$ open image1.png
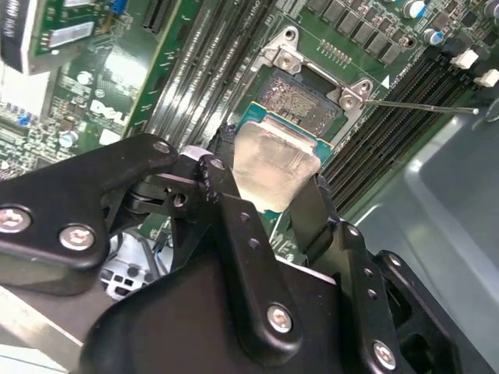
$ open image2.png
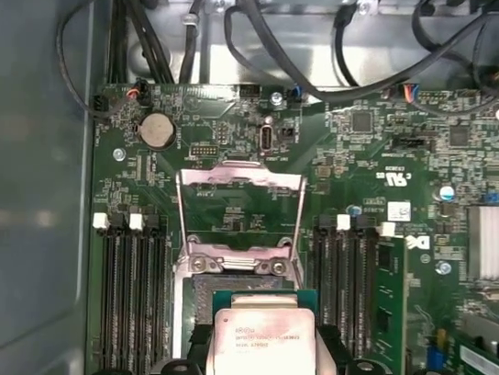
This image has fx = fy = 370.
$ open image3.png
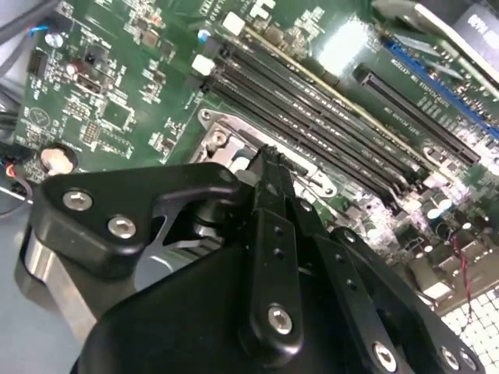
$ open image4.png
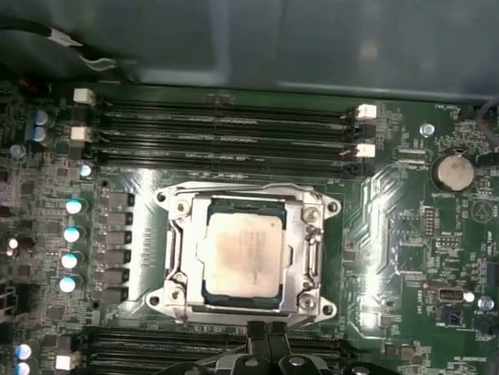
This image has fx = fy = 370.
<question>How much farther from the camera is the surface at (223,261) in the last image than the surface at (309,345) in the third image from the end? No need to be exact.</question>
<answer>4 centimeters</answer>
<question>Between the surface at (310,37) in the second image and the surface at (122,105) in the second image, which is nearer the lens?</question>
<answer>The surface at (122,105) in the second image</answer>
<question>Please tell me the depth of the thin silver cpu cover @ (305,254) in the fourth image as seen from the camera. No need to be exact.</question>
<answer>19 centimeters</answer>
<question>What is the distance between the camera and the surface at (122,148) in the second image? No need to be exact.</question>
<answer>22 centimeters</answer>
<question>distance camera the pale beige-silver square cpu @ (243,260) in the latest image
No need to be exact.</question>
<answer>19 centimeters</answer>
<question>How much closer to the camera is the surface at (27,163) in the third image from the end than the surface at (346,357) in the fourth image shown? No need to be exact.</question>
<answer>3 centimeters</answer>
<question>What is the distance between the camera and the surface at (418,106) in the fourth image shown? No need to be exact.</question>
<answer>21 centimeters</answer>
